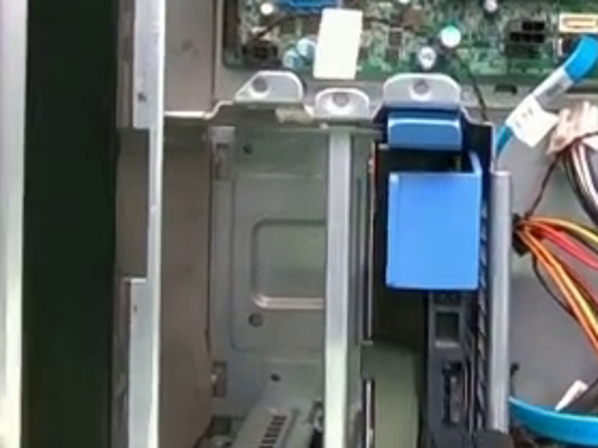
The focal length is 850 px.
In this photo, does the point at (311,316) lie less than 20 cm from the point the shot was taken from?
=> No.
